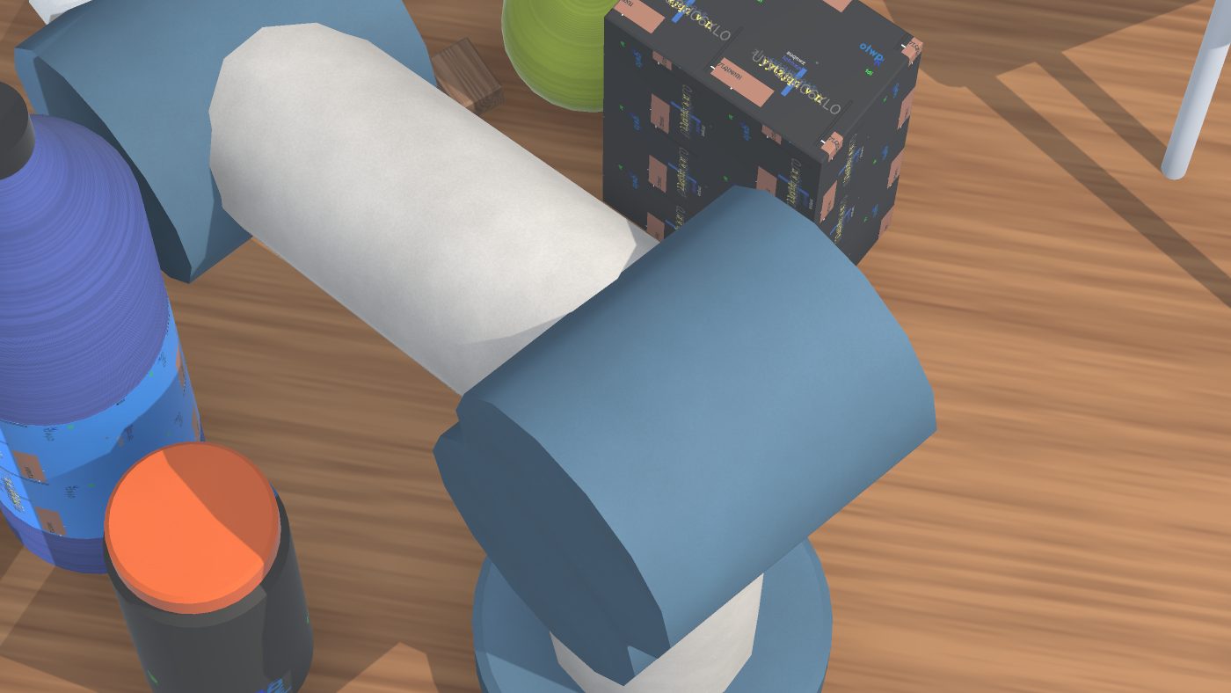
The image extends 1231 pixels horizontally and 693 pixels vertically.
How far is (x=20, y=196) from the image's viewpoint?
3.804 feet

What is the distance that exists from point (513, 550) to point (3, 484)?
239mm

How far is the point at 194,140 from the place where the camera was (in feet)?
4.107

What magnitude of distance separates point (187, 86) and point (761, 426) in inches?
10.99

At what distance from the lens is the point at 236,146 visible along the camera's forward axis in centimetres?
124.5

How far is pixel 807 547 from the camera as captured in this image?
1376 mm

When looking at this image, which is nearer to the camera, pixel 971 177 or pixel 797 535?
pixel 797 535

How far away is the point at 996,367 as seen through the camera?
144.6 centimetres

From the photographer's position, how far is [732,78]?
1.320 m

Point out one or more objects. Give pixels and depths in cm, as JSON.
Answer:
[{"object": "block", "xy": [467, 77], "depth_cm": 148.1}]

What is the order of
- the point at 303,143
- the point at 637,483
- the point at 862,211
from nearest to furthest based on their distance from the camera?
the point at 637,483, the point at 303,143, the point at 862,211

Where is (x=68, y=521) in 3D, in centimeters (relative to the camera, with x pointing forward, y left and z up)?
(135.3, 21.4, -6.9)

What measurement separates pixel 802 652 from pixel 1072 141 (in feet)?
0.907

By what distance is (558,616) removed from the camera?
48.03 inches

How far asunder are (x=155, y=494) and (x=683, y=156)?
0.868ft

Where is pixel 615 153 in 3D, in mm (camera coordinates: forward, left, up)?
(1427, 0, 80)

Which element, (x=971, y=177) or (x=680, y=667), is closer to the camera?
(x=680, y=667)

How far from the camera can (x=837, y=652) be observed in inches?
54.88
